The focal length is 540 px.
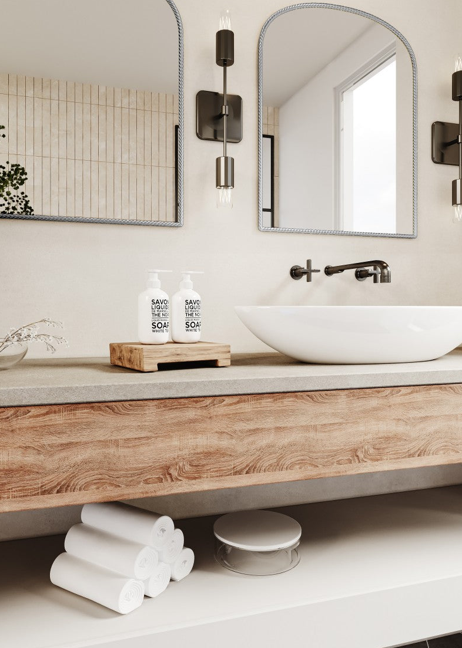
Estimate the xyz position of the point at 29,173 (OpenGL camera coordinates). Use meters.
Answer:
(-0.55, 0.41, -1.45)

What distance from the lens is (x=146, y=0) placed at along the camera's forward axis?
1565 millimetres

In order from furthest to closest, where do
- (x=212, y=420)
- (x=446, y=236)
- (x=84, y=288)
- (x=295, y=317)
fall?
(x=446, y=236), (x=84, y=288), (x=295, y=317), (x=212, y=420)

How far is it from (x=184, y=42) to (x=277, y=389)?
1.13m

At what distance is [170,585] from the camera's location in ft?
3.87

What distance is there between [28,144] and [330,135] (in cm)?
94

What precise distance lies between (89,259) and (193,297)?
0.42m

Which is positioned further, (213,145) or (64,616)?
(213,145)

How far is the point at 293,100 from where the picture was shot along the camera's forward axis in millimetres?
1720

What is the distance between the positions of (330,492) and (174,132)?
4.07 feet

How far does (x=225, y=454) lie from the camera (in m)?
1.05

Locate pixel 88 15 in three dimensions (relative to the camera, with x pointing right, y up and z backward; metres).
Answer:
(-0.41, 0.88, -1.51)

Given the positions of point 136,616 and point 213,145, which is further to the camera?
point 213,145

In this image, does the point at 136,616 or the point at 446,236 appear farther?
the point at 446,236

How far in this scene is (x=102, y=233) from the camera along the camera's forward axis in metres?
1.54

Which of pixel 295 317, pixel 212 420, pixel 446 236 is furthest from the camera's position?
pixel 446 236

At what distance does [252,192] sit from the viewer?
1.69 m

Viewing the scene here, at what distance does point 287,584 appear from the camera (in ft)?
3.89

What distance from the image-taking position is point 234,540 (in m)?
1.30

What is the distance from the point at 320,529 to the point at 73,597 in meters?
0.70

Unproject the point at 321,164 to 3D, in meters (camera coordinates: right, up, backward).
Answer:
(0.29, 0.52, -1.76)

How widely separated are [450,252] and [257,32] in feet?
3.30

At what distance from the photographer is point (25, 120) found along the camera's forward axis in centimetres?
144
